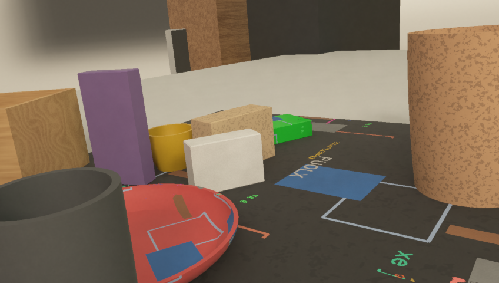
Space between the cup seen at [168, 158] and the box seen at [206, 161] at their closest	4.1 cm
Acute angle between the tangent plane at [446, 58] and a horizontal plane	89°
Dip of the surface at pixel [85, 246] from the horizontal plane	90°
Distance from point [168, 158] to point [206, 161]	7.0 cm
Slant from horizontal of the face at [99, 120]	90°
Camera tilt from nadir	74°
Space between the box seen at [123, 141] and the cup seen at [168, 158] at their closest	1.1 cm
